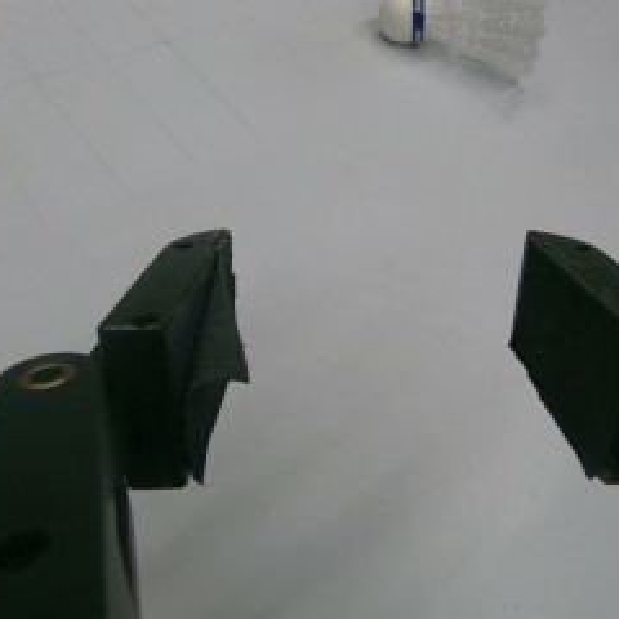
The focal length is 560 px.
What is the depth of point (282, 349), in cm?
18.8
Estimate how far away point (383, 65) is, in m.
0.283
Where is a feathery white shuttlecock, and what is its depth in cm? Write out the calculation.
Location: (491, 32)
Edge pixels: (390, 39), (537, 39)
Span in the image = 537 − 390 = 147 px
Real span ≈ 7.2 cm
Distance = focal length × real span ÷ span in the image = 560 × 7.2 ÷ 147 = 27.4 cm
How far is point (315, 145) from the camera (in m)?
0.242
